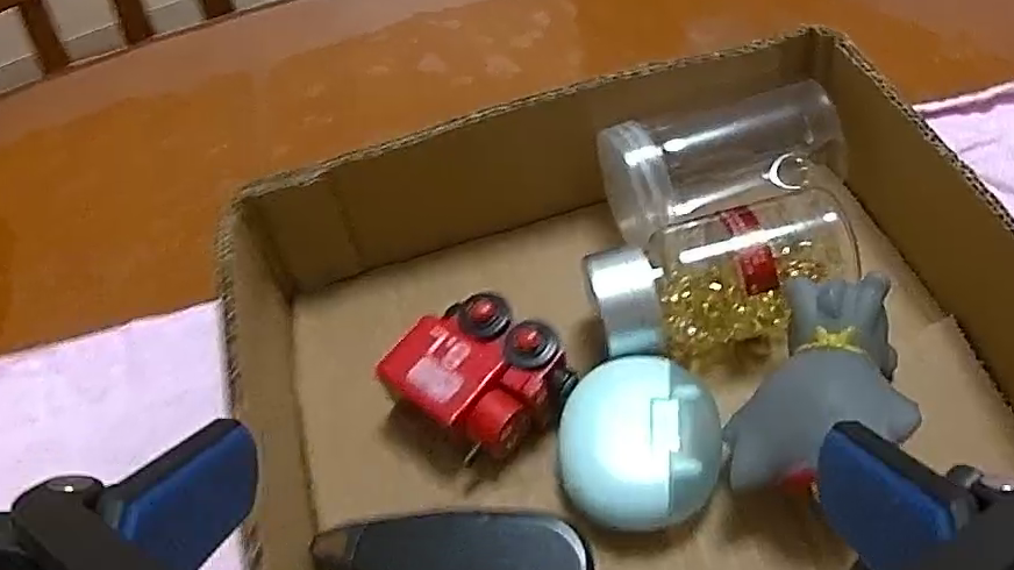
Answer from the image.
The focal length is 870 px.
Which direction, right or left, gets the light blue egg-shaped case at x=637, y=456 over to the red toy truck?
Left
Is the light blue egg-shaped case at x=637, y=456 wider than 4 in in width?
No
